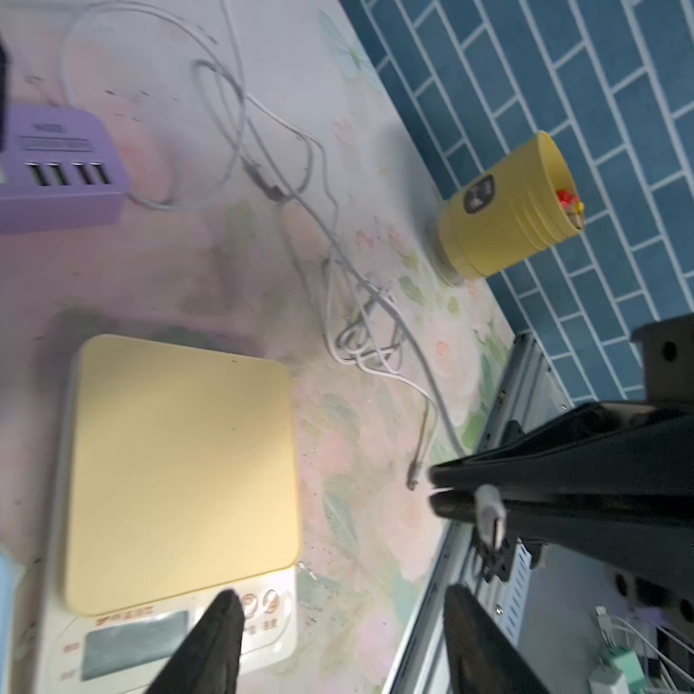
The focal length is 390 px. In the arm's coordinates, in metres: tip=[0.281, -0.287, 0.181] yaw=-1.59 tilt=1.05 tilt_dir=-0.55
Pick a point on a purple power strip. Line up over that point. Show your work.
Purple power strip: at (67, 181)
Where the gripper would land: (158, 564)
Offset right in the picture ≈ -0.075 m
Offset up in the picture ≈ 0.178 m
Picture right, in the arm's axes = (cos(yaw), sin(yaw)) = (cos(-1.59), sin(-1.59)) = (-0.019, -1.000)
Picture up, in the arm's axes = (-sin(yaw), cos(yaw)) = (1.000, -0.019)
Move = offset right × picture right + offset up × picture up = -0.075 × (-0.019, -1.000) + 0.178 × (1.000, -0.019) = (0.179, 0.072) m
Target = tip + move = (0.281, -0.287) + (0.179, 0.072) = (0.460, -0.215) m
Length of the move = √(0.179² + 0.072²) = 0.193 m
Lined up already (within 0.02 m)? 0.193 ≥ 0.02, so no
